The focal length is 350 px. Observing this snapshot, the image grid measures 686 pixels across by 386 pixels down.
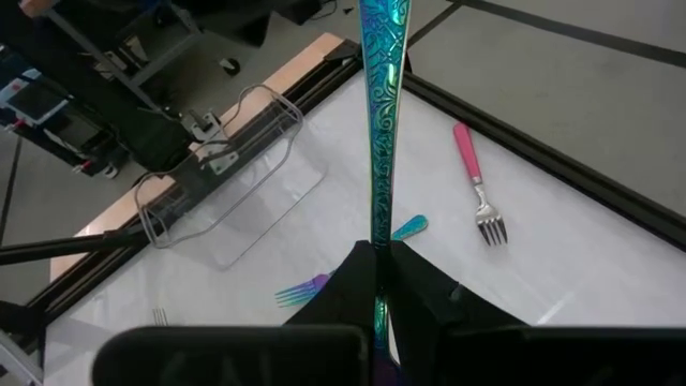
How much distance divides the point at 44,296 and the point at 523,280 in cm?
75.5

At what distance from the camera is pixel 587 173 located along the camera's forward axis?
0.365 metres

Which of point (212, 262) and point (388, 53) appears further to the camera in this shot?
point (212, 262)

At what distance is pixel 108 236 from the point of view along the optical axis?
1.847 ft

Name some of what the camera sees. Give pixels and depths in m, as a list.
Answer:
- held fork [379,129]: 0.097 m

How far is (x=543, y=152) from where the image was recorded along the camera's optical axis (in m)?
0.398

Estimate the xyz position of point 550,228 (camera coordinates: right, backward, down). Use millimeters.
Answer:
(217, -362, 36)

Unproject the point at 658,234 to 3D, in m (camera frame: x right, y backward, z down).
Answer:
(0.294, -0.320, 0.037)

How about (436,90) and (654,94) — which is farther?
(654,94)

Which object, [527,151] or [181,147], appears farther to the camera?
[181,147]

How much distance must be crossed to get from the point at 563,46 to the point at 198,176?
5.622 feet

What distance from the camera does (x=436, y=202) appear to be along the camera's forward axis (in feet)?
1.409

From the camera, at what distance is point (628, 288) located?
0.308 m

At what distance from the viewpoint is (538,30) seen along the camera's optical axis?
167.7 centimetres

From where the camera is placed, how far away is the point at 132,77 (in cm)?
247.0

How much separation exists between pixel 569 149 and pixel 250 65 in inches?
84.68

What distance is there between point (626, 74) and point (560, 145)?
420mm

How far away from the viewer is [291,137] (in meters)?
0.602
